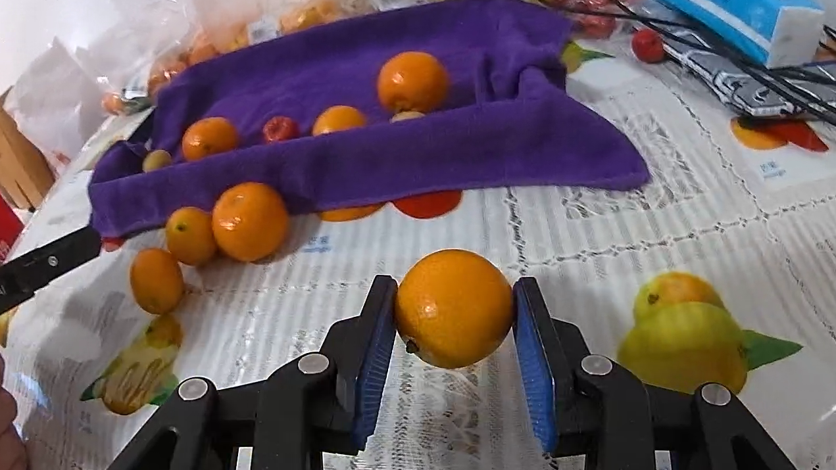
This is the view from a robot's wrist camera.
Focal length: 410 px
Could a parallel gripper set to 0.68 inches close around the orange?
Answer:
No.
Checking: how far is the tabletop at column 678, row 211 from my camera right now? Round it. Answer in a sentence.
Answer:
The range from the camera to the tabletop is 7 inches.
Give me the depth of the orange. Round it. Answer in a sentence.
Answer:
From the lens, the orange is about 4 inches away.
